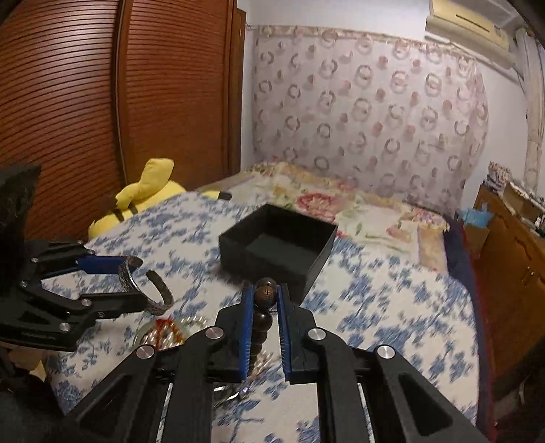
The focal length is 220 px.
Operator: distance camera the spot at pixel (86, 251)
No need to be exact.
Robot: It's 6 in away.
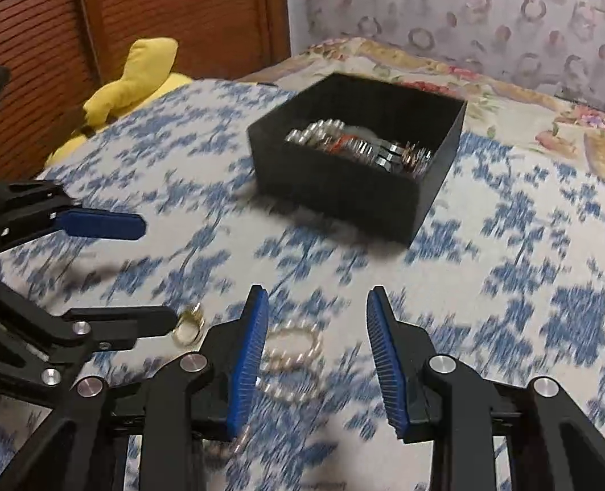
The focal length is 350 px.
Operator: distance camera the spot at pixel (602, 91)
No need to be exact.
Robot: It's 50 in away.
